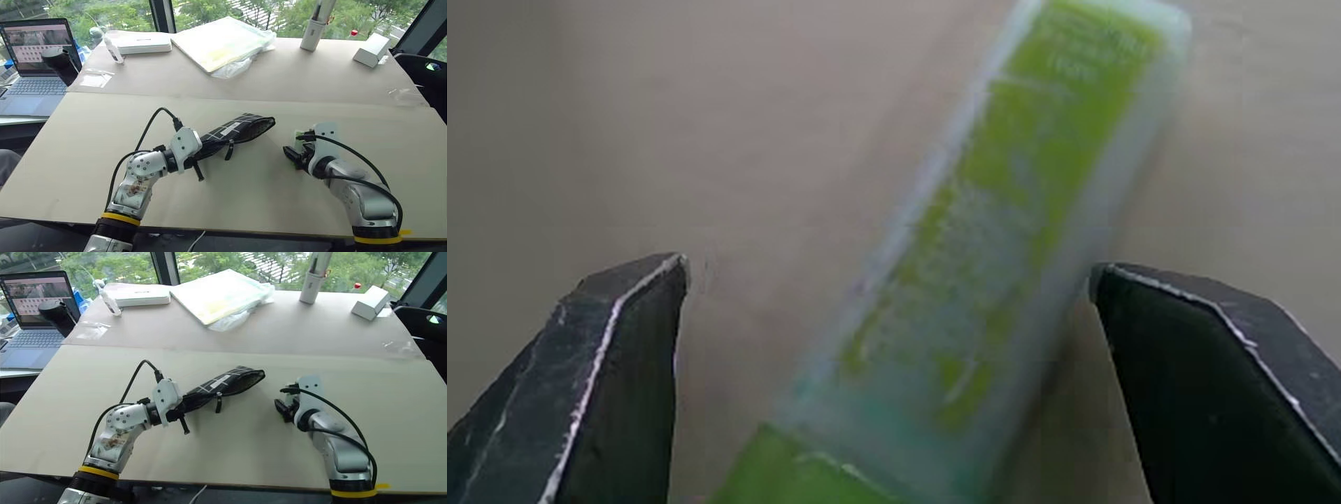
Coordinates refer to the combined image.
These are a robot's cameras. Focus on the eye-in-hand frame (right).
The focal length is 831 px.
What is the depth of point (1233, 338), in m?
0.073
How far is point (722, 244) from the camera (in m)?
0.119
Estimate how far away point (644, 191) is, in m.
0.123
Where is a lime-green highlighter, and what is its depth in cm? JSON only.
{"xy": [977, 278], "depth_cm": 9.8}
